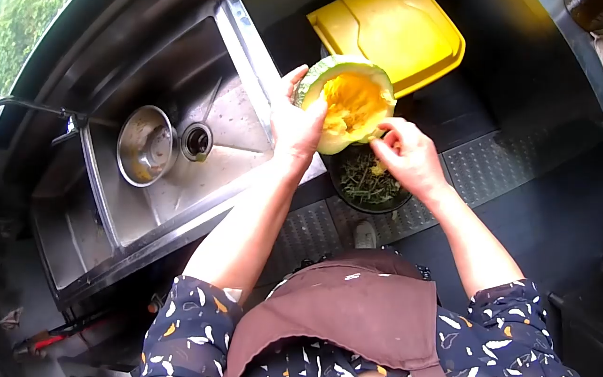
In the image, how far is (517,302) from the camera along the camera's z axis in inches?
9.97

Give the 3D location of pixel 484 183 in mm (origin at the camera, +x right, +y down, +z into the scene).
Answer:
(867, -16, 1178)

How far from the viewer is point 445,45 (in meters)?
0.687

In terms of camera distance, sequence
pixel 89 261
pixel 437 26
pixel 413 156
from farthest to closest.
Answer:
pixel 89 261, pixel 437 26, pixel 413 156

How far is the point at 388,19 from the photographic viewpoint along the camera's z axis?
71.0 cm

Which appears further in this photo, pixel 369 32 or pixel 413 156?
pixel 369 32

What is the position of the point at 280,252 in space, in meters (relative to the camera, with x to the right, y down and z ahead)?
(-0.106, 0.322, 1.441)

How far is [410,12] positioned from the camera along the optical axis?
0.696 meters

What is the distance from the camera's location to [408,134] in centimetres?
37.3

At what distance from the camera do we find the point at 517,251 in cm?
116.8

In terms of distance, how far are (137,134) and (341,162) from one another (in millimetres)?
754

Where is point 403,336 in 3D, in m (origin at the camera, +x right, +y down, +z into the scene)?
(0.082, 0.124, 0.206)

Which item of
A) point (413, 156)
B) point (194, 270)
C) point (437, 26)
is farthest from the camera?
point (437, 26)

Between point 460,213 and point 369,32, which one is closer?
point 460,213

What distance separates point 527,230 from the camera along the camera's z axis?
45.05 inches

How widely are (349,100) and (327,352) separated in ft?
1.329

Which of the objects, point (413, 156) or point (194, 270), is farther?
point (413, 156)

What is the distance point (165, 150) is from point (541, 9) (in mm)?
1161

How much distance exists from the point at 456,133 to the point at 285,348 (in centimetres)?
130.8

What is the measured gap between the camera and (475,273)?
31.0 cm

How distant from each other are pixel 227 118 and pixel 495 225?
4.235ft

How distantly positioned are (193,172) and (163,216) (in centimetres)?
17.1

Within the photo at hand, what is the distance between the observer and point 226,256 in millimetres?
307
